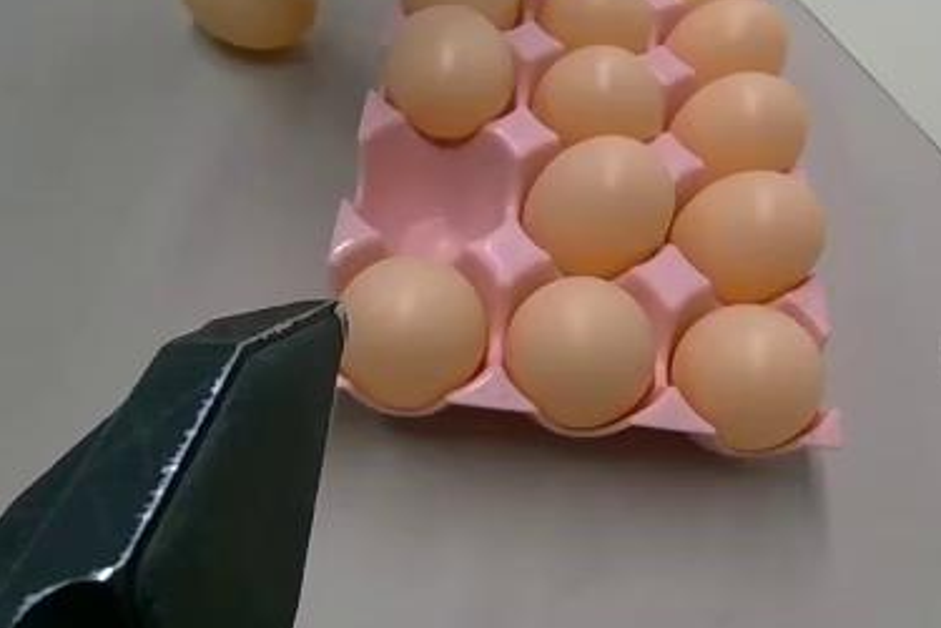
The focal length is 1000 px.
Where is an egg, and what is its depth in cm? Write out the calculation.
Location: (754, 229)
Edge pixels: (703, 275), (810, 188)
Size in pixels = √((810 − 703)² + (275 − 188)²) = 138 px
True size ≈ 4.0 cm
Distance from the camera = focal length × true size / size in pixels = 1000 × 4.0 / 138 = 29.0 cm
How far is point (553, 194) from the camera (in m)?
0.271
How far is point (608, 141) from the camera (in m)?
0.275
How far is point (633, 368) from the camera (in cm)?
23.4
